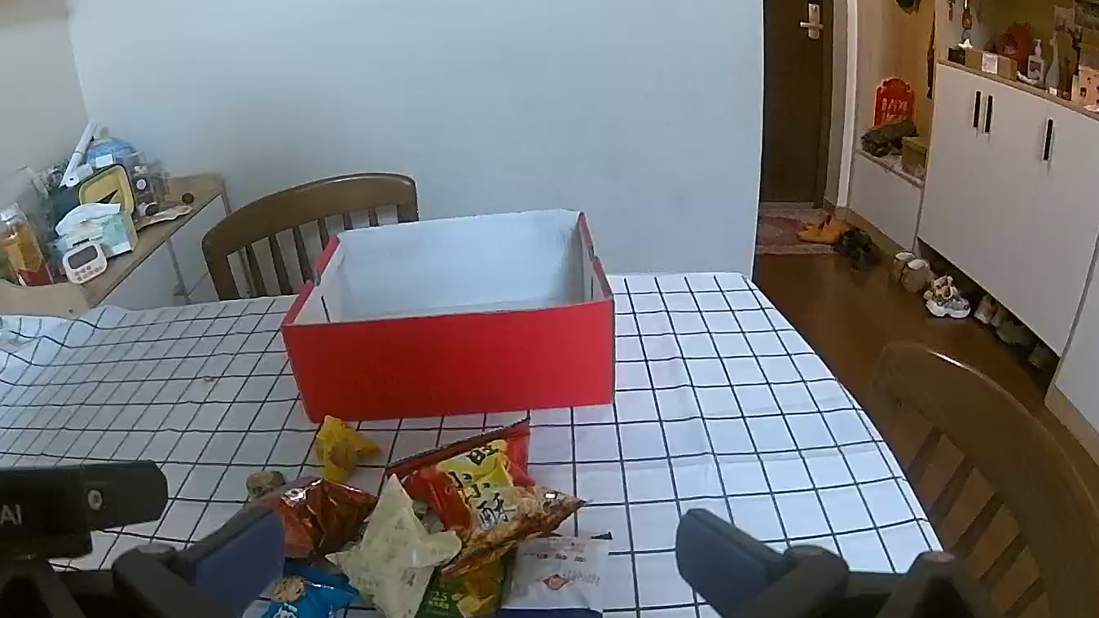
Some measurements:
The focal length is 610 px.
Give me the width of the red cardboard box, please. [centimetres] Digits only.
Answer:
27.5
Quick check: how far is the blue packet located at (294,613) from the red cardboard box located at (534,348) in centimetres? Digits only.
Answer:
28.1
